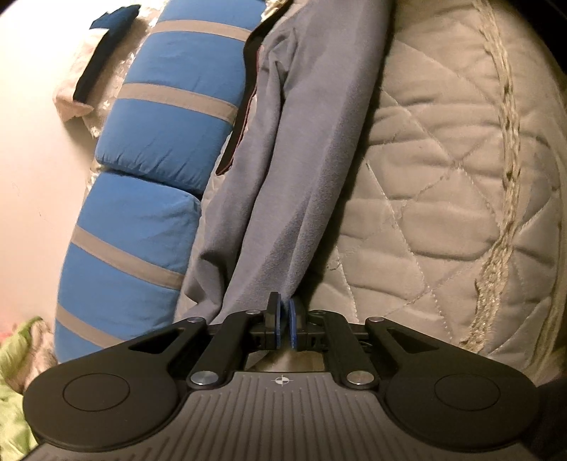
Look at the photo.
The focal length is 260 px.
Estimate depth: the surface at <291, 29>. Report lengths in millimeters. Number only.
323

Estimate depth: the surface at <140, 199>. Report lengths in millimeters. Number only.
534

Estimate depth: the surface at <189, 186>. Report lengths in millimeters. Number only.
572

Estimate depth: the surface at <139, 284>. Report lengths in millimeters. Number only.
526

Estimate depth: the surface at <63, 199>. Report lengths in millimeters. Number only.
708

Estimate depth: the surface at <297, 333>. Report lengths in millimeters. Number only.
99

